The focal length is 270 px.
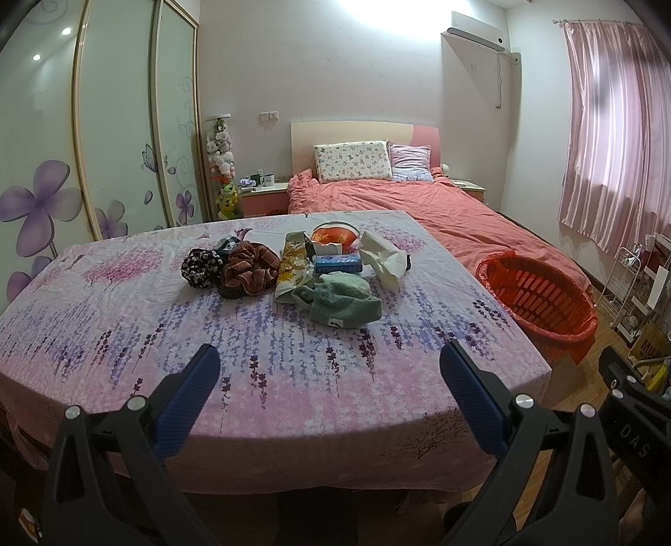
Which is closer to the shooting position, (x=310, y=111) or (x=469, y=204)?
(x=469, y=204)

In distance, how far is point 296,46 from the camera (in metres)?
1.736

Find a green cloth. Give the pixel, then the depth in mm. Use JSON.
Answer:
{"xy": [348, 302], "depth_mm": 312}

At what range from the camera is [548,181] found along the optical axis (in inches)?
78.81

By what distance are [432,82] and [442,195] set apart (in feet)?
4.398

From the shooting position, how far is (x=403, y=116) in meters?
2.208

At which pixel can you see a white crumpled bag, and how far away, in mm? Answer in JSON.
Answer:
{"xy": [382, 261], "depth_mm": 378}

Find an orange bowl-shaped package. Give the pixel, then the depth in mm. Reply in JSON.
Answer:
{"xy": [335, 235], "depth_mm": 465}

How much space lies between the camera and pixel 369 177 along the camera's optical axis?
84.46 inches

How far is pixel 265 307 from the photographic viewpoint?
347mm

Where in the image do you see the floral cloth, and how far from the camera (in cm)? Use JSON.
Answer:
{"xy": [115, 338], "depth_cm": 26.9}

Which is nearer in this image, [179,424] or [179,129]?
[179,424]

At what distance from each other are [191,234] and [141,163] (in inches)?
43.51

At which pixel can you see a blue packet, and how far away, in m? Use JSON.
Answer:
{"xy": [336, 264], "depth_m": 0.395}

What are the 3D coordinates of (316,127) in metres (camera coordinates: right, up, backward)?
(-0.168, 1.285, -2.105)

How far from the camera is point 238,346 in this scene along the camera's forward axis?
284 mm

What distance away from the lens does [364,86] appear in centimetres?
201.9

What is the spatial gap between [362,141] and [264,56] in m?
1.242

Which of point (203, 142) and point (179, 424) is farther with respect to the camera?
point (203, 142)

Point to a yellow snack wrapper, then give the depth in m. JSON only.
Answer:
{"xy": [292, 268], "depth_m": 0.385}

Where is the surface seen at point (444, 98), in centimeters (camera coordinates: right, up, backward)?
(113.4, 179.0, -213.8)

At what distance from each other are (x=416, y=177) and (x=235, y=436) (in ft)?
7.818

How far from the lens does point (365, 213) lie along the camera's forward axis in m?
0.681
